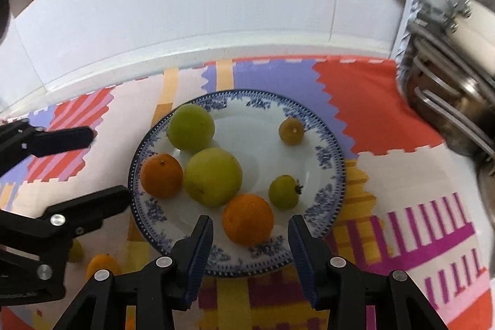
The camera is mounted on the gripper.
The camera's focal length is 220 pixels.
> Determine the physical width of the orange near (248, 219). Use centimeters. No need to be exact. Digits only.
4
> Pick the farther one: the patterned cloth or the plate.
plate
